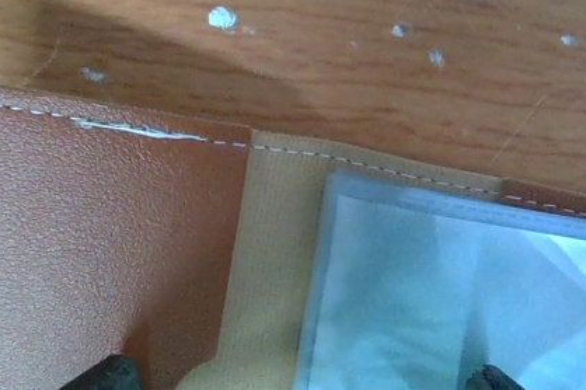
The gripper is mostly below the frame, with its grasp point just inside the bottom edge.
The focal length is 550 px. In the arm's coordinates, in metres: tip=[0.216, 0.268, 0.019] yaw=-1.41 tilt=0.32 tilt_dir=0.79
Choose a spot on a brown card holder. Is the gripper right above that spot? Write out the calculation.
Brown card holder: at (48, 243)
Going straight down, the gripper lands at: (314, 367)
Offset right in the image: about -0.048 m
Offset up in the image: about 0.023 m
Image right, in the arm's axes = (cos(yaw), sin(yaw)) = (cos(-1.41), sin(-1.41)) = (0.160, -0.987)
Image up, in the arm's axes = (-sin(yaw), cos(yaw)) = (0.987, 0.160)
Move = offset right * image right + offset up * image up = -0.048 * (0.160, -0.987) + 0.023 * (0.987, 0.160) = (0.015, 0.051) m
New position = tip + move = (0.216, 0.268) + (0.015, 0.051) = (0.231, 0.319) m
Distance to move = sqrt(0.015^2 + 0.051^2) = 0.053 m
Lined up (within 0.02 m)? 0.053 >= 0.02, so no
